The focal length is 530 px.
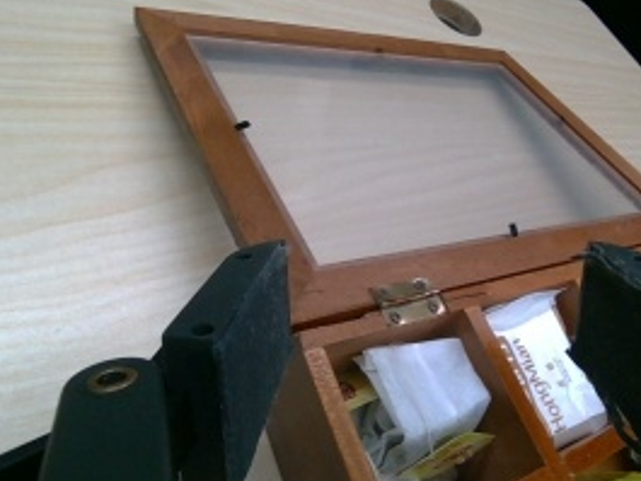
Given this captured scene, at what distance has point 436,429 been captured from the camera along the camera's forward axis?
0.151 meters

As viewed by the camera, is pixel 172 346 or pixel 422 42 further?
pixel 422 42

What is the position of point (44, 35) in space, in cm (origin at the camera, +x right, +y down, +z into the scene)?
(-12.2, -9.2, 25.6)

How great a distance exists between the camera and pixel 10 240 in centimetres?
19.5

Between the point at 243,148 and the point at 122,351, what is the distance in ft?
0.280

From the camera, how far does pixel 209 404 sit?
71 millimetres

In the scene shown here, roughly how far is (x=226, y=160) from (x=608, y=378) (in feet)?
0.505

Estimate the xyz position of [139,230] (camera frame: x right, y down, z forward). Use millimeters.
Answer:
(-69, -4, 213)

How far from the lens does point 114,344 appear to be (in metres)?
0.185

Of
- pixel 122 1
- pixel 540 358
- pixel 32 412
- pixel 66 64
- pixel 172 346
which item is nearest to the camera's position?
pixel 172 346

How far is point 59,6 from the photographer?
10.64 inches

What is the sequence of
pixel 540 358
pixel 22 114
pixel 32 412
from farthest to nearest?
pixel 22 114
pixel 540 358
pixel 32 412

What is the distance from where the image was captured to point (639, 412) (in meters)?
0.075

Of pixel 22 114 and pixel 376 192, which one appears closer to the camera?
pixel 22 114

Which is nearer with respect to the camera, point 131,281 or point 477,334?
point 477,334

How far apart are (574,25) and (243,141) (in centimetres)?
46.0

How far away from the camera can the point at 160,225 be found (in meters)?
0.218

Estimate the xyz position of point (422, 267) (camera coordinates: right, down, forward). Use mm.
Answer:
(37, 10, 188)

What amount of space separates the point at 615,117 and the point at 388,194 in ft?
0.935

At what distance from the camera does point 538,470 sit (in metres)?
0.150

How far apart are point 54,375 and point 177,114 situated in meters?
0.108

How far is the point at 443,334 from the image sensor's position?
180 millimetres

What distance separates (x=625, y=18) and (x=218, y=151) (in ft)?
2.447
